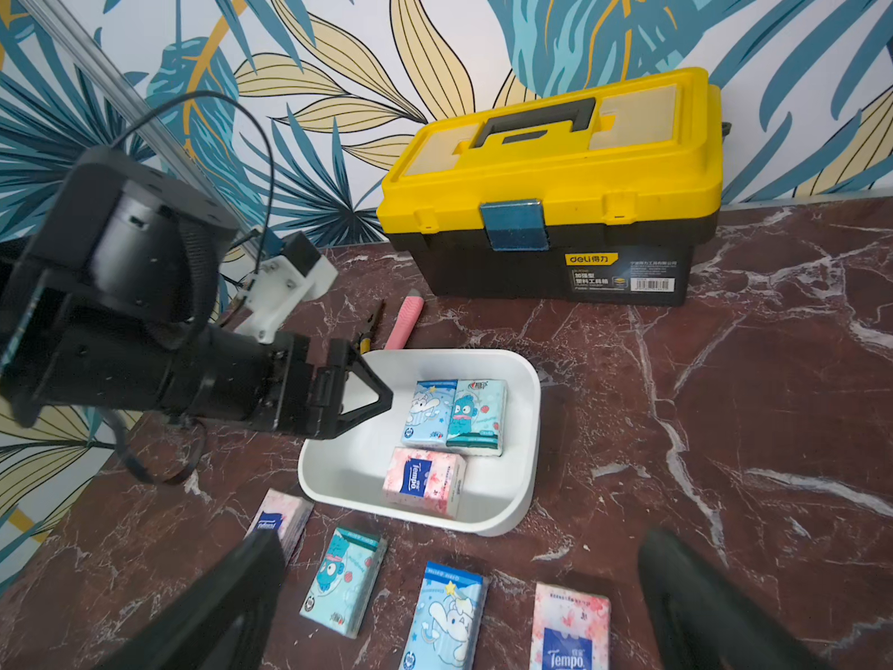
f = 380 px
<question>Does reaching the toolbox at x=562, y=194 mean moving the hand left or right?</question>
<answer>Hmm, right.</answer>
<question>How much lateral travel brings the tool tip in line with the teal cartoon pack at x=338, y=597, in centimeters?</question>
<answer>10.8cm left, approximately.</answer>
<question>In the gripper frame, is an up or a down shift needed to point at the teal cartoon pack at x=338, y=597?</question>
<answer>It's down in the gripper's frame.</answer>
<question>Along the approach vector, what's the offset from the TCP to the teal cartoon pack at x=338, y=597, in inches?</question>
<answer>About 5.5in.</answer>
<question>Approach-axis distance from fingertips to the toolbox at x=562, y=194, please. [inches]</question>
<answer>Something like 12.3in.</answer>
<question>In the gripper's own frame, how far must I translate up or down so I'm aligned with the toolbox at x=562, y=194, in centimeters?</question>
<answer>Move the gripper 3.6cm up.</answer>
